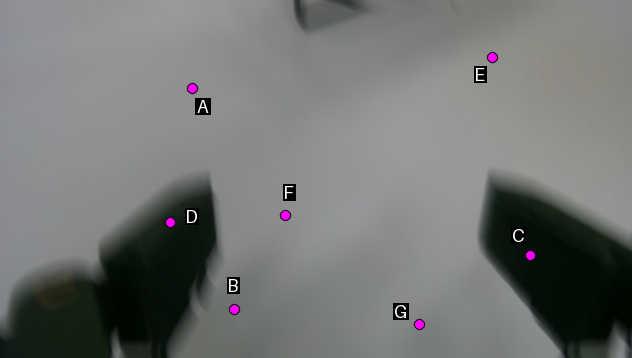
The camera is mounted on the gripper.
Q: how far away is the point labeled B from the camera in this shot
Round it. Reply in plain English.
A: From the lens, the point labeled B is about 11cm away.
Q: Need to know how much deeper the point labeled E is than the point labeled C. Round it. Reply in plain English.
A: Taking the point labeled C as the reference, the point labeled E is farther away by 14cm.
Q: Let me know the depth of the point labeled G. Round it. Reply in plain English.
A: The point labeled G sits 11cm from the camera.
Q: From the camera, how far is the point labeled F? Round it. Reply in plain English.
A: The point labeled F appears at a camera distance of 14cm.
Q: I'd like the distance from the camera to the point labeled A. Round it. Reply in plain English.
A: The camera is separated from the point labeled A by 18cm.
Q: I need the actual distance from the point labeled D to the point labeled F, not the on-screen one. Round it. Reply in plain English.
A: Measured in 3D, the distance from the point labeled D to the point labeled F is 7cm.
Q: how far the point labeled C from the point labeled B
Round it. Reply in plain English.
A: The direct distance between the point labeled C and the point labeled B works out to 9cm.
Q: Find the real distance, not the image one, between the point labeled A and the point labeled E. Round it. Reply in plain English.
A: The direct distance between the point labeled A and the point labeled E works out to 20cm.
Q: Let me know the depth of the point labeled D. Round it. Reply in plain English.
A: Measured from the camera, the point labeled D is 7cm away.
